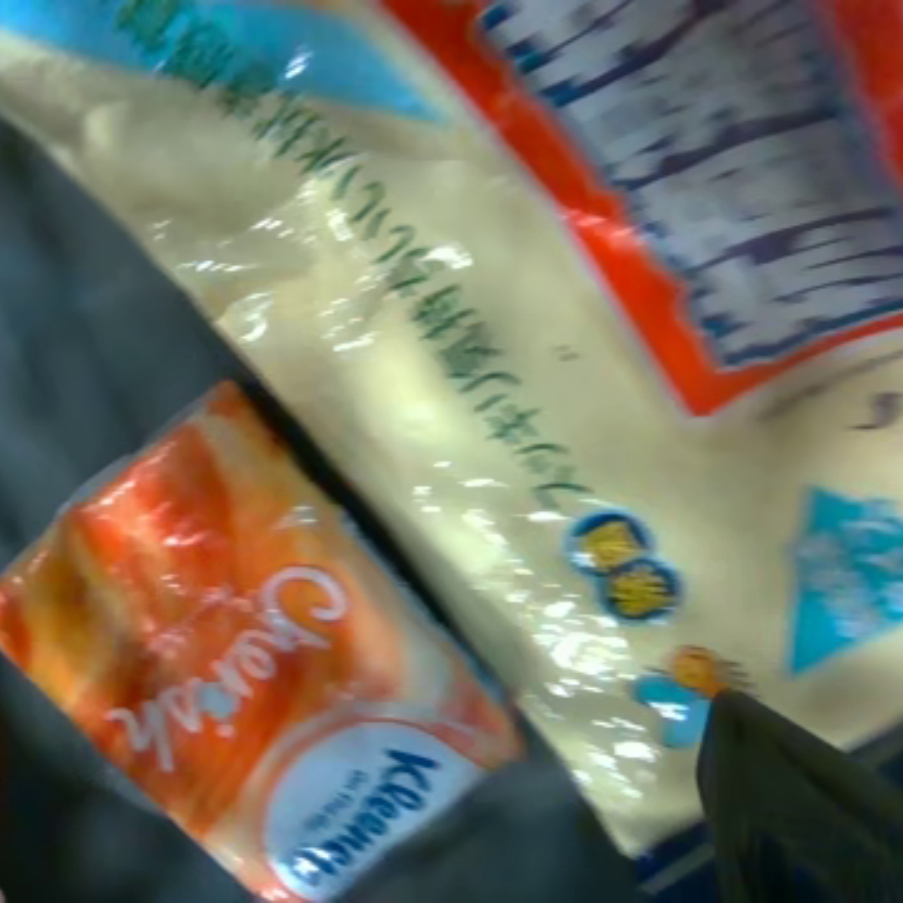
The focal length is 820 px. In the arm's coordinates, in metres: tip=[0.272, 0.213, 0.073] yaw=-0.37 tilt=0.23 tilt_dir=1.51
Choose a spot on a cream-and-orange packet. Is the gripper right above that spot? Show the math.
Cream-and-orange packet: pixel (206, 618)
Spot straight below the gripper: (364, 624)
Gap right in the picture ≈ -0.024 m
Gap up in the picture ≈ 0.000 m
Picture right, in the arm's axes = (cos(yaw), sin(yaw)) = (cos(-0.37), sin(-0.37)) = (0.932, -0.362)
Picture up, in the arm's axes = (-sin(yaw), cos(yaw)) = (0.362, 0.932)
Move = gap right × picture right + gap up × picture up = -0.024 × (0.932, -0.362) + 0.000 × (0.362, 0.932) = (-0.022, 0.009) m
Target = tip + move = (0.272, 0.213) + (-0.022, 0.009) = (0.250, 0.222) m
Length of the move = √((-0.022)² + 0.009²) = 0.024 m
Lined up (within 0.02 m)? 0.024 ≥ 0.02, so no
